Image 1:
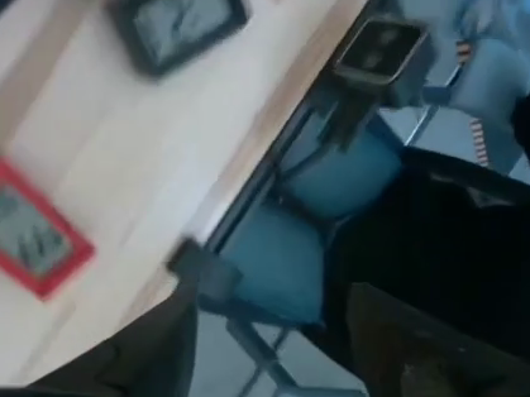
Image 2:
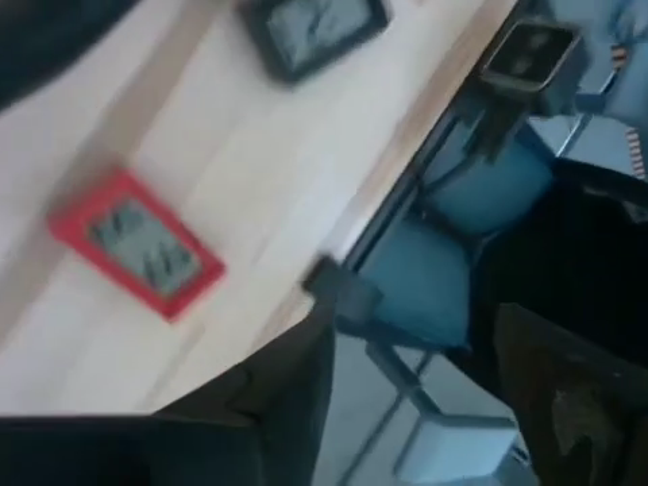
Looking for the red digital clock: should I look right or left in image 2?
Left
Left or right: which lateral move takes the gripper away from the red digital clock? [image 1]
Right
